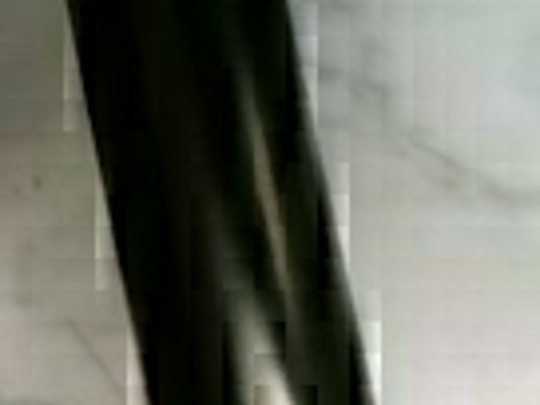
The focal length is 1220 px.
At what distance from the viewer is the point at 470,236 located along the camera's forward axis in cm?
20.0

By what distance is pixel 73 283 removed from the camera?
200mm

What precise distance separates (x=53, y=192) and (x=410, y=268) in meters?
0.058

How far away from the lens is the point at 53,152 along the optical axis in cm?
20.0

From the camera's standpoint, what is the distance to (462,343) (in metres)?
0.200

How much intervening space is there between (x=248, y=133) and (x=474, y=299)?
91 millimetres

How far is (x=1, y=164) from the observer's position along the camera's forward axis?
19.9 centimetres

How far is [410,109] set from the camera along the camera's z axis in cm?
20.0

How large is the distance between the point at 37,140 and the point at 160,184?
3.42 inches

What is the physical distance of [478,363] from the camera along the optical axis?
0.200 m

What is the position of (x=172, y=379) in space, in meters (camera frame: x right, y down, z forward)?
(-0.009, 0.017, 0.119)

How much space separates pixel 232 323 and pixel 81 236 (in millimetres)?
88

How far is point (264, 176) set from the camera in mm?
119

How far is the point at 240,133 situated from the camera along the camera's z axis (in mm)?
118

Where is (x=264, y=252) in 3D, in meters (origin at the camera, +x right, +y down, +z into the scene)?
(-0.001, 0.005, 0.118)

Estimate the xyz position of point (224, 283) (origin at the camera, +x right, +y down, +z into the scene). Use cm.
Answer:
(-0.4, 0.8, 11.7)
